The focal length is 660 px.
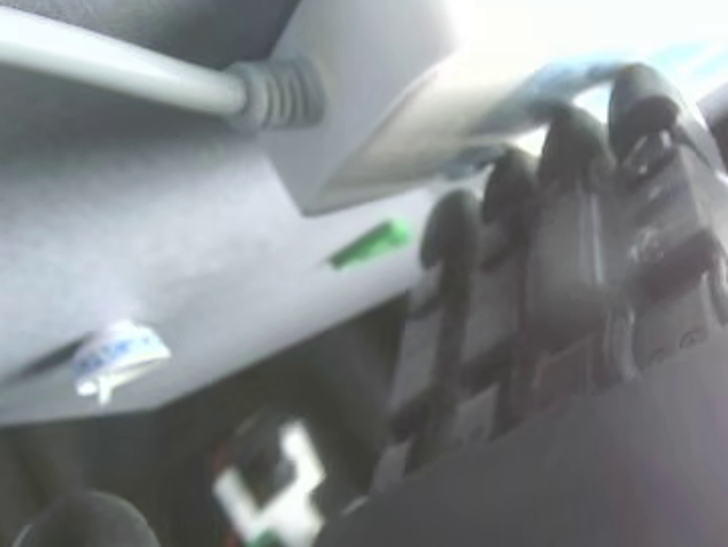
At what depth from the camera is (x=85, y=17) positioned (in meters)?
0.122

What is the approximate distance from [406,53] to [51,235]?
125mm

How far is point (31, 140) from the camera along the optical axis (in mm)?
148

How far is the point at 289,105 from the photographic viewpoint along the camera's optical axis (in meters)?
0.135

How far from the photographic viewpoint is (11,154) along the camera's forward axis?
0.151 m

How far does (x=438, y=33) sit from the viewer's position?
0.116 m

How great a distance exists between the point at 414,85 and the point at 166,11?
0.154 feet

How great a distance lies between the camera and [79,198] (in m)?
0.184

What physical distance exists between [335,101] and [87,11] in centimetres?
4.4

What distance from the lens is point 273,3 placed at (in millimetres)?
140

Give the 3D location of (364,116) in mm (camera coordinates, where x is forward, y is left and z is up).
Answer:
(132, 0, 30)

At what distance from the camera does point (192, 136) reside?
177 mm

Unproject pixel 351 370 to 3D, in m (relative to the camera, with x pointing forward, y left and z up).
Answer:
(0.767, 0.014, -0.112)

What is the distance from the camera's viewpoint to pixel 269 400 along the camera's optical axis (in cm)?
75.3

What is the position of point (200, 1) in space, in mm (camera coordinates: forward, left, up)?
(130, 29, 49)
